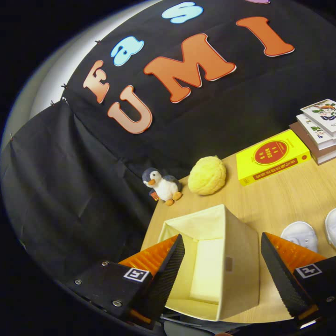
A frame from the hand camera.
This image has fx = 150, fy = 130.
Q1. How far is it from the storage box at 215,260 over to the small plush penguin at 161,185?
(A) 25 centimetres
(B) 200 centimetres
(C) 50 centimetres
(D) 100 centimetres
A1. C

Q2. Quick check: how far is the spot at pixel 213,141 from the yellow book at 272,155?
(A) 40 centimetres
(B) 24 centimetres
(C) 14 centimetres
(D) 8 centimetres
A2. A

Q3. Depth comparison between the storage box at 215,260 and the yellow book at 272,155: which is farther?
(A) the yellow book
(B) the storage box
A3. A

Q4. Which of these two is further from the camera: the small plush penguin at 161,185, the spot at pixel 219,102?
(A) the spot at pixel 219,102
(B) the small plush penguin at 161,185
A4. B

Q5. What depth would a depth sensor at the camera report for the knobbly yellow ball at 207,176?
(A) 114 centimetres
(B) 27 centimetres
(C) 55 centimetres
A5. C

